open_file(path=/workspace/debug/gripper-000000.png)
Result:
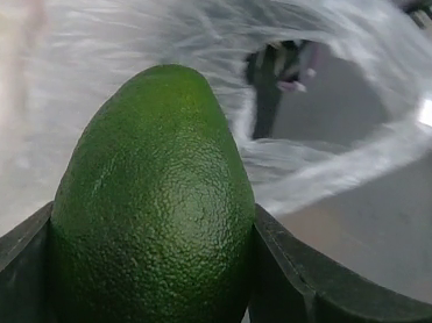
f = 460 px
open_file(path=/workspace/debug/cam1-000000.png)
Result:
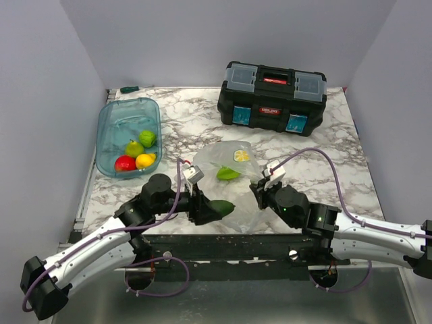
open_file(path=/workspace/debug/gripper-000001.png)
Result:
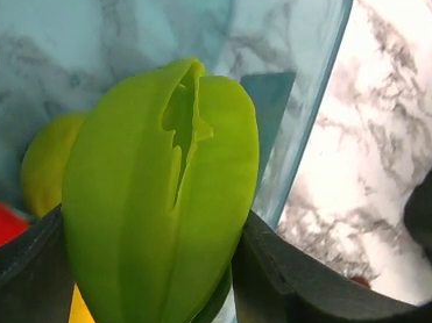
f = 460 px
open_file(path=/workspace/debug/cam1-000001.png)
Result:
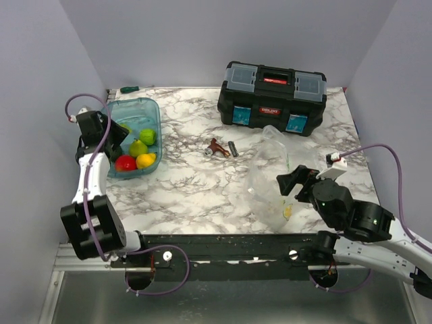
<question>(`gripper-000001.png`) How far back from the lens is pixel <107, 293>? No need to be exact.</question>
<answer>about 4 inches</answer>
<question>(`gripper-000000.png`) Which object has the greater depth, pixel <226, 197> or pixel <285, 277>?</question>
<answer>pixel <226, 197></answer>
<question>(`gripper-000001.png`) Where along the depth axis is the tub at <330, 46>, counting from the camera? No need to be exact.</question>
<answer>about 12 inches</answer>
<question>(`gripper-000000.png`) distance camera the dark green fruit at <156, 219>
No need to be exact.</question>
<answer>about 4 inches</answer>
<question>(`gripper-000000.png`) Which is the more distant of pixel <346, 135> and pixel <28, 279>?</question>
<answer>pixel <346, 135></answer>
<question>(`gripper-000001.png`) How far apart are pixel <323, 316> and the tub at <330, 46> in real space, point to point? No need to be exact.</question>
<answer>about 10 inches</answer>
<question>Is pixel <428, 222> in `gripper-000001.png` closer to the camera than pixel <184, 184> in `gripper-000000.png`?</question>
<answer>no</answer>
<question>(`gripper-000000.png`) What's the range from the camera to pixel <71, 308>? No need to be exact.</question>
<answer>about 4 inches</answer>
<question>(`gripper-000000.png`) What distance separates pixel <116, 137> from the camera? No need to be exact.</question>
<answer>about 5 inches</answer>
